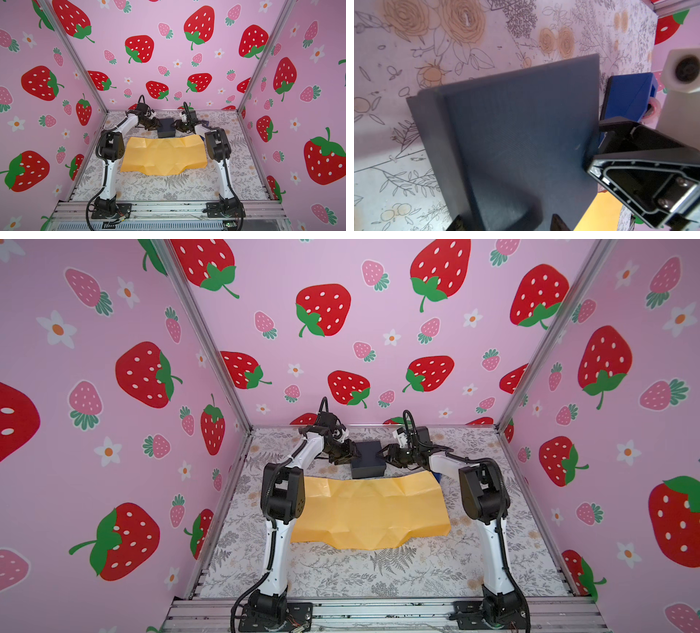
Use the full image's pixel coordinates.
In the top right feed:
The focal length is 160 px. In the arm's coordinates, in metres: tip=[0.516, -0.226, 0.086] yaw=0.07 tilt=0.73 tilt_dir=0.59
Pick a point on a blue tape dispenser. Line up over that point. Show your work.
Blue tape dispenser: pixel (630, 96)
Spot straight below the gripper: (507, 223)
Error right in the picture ≈ 0.298 m
Error up in the picture ≈ 0.088 m
Picture right, in the arm's axes = (cos(yaw), sin(yaw)) = (cos(0.07), sin(0.07)) = (0.998, 0.070)
Picture up, in the arm's axes = (-sin(yaw), cos(yaw)) = (-0.070, 0.998)
Move = error right * picture right + error up * picture up = 0.298 * (0.998, 0.070) + 0.088 * (-0.070, 0.998) = (0.291, 0.109) m
Target = tip + move = (0.516, -0.226) + (0.291, 0.109) = (0.807, -0.117) m
Distance to move = sqrt(0.291^2 + 0.109^2) = 0.311 m
Lined up before moving (within 0.02 m)? 0.311 >= 0.02, so no
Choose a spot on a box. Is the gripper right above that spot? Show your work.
Box: pixel (522, 132)
Spot straight below the gripper: (507, 223)
Error right in the picture ≈ 0.003 m
Error up in the picture ≈ 0.053 m
Picture right, in the arm's axes = (cos(yaw), sin(yaw)) = (cos(0.07), sin(0.07)) = (0.998, 0.070)
Picture up, in the arm's axes = (-sin(yaw), cos(yaw)) = (-0.070, 0.998)
Move = error right * picture right + error up * picture up = 0.003 * (0.998, 0.070) + 0.053 * (-0.070, 0.998) = (-0.001, 0.053) m
Target = tip + move = (0.516, -0.226) + (-0.001, 0.053) = (0.515, -0.173) m
Distance to move = sqrt((-0.001)^2 + 0.053^2) = 0.053 m
Lined up (within 0.02 m)? 0.053 >= 0.02, so no
